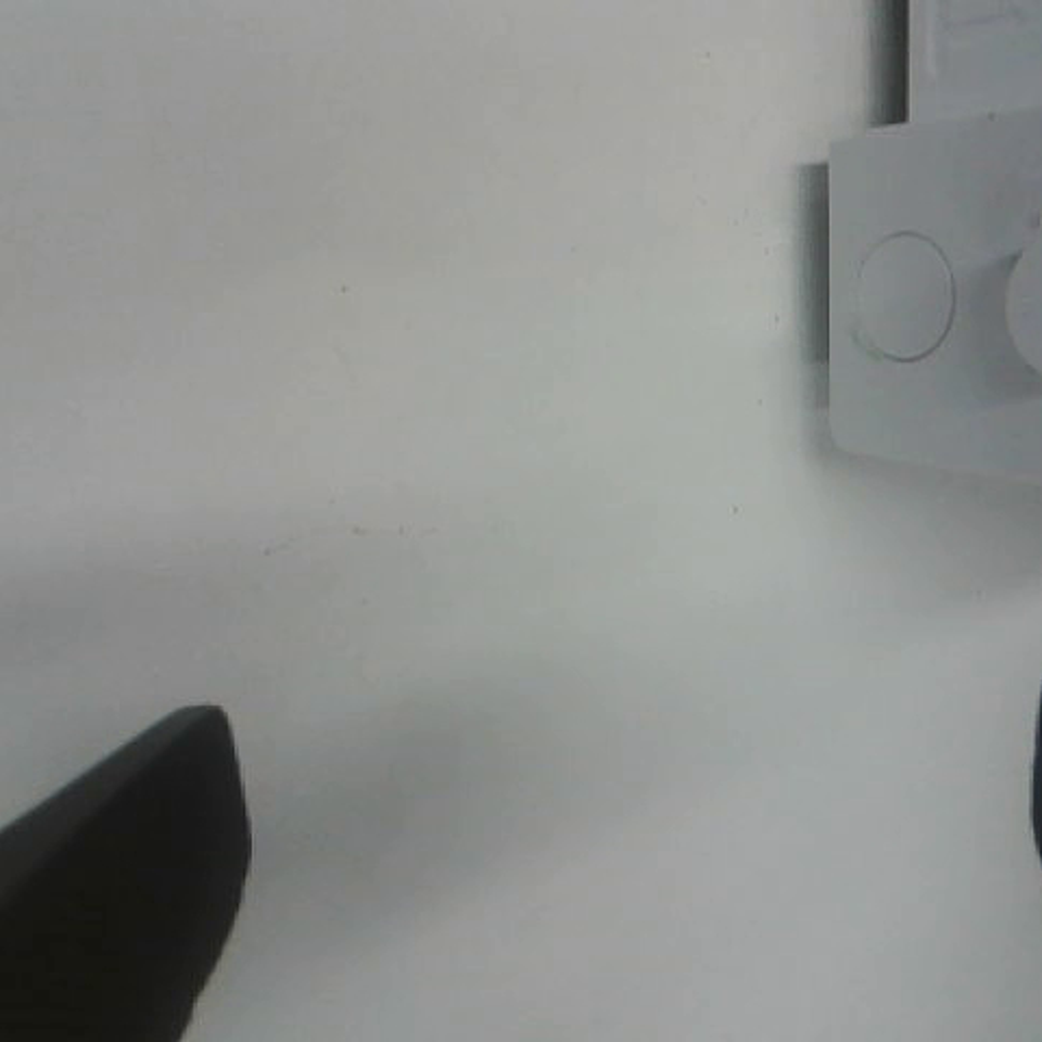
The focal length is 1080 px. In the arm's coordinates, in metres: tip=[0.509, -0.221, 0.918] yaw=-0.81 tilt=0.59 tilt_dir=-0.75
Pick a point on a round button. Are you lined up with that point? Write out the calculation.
Round button: at (906, 294)
Where the gripper would land: (214, 430)
Error right in the image: about 0.181 m
Error up in the image: about 0.021 m
Image right, in the arm's axes = (cos(yaw), sin(yaw)) = (cos(-0.81), sin(-0.81)) = (0.689, -0.724)
Image up, in the arm's axes = (-sin(yaw), cos(yaw)) = (0.724, 0.689)
Move = error right * image right + error up * image up = 0.181 * (0.689, -0.724) + 0.021 * (0.724, 0.689) = (0.140, -0.117) m
Goal = tip + move = (0.509, -0.221) + (0.140, -0.117) = (0.649, -0.338) m
Length of the move = sqrt(0.140^2 + (-0.117)^2) = 0.182 m
Lined up (within 0.02 m)? 0.182 >= 0.02, so no
